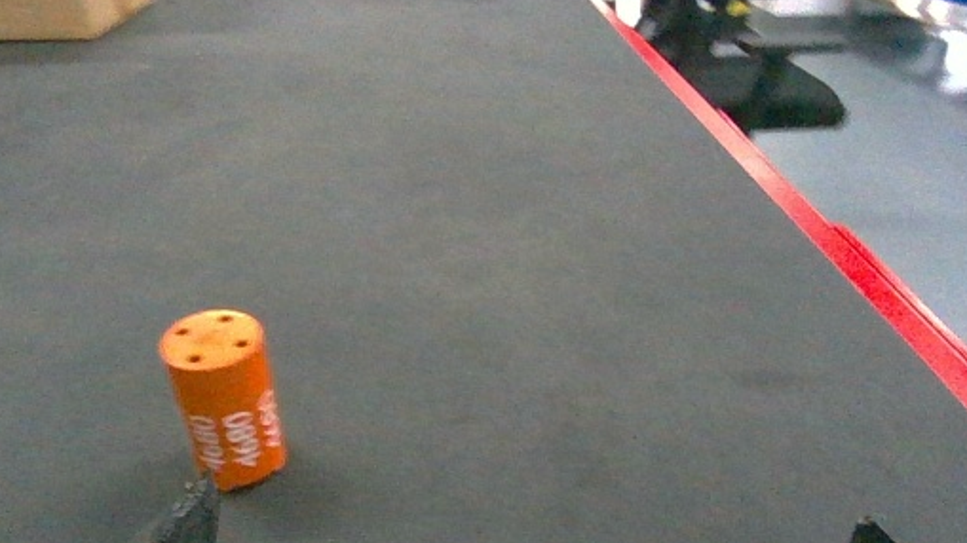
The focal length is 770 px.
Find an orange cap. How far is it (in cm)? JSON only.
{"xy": [215, 355], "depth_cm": 33.3}
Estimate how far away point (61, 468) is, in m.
0.388
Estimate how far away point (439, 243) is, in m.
0.583
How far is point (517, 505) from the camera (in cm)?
36.5
